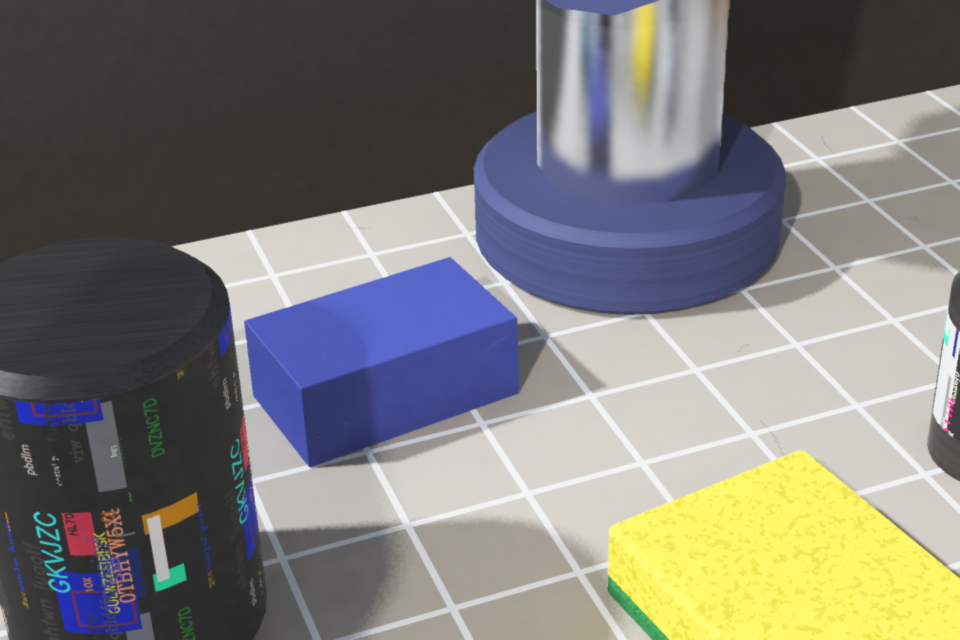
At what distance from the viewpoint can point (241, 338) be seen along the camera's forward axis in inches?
23.79

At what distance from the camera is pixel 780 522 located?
47.1 cm

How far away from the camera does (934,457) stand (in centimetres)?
53.3

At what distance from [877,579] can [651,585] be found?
6.1cm

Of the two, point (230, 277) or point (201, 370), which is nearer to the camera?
point (201, 370)

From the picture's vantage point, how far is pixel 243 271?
0.644m

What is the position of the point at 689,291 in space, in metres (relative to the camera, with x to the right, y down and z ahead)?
(0.077, -0.010, 0.604)

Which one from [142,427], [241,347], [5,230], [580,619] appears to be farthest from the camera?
[5,230]

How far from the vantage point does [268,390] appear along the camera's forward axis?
55.4 centimetres

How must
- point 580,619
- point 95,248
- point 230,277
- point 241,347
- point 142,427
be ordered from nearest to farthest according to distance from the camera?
1. point 142,427
2. point 95,248
3. point 580,619
4. point 241,347
5. point 230,277

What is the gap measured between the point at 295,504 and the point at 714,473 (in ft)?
0.442

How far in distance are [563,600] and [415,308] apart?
124 mm

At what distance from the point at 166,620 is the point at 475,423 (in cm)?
15.2

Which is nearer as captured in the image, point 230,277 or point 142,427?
point 142,427

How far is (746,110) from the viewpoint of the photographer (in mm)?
861

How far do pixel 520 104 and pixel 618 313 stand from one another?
0.226 meters

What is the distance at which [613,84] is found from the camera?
1.918 feet

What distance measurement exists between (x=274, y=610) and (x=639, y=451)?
13.4cm

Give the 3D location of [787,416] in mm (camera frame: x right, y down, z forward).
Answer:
(104, 33, 556)

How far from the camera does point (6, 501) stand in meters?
0.416

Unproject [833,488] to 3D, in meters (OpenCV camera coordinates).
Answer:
(0.104, 0.049, 0.484)

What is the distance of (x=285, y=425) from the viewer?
0.549 meters

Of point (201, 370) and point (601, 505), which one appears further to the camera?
point (601, 505)
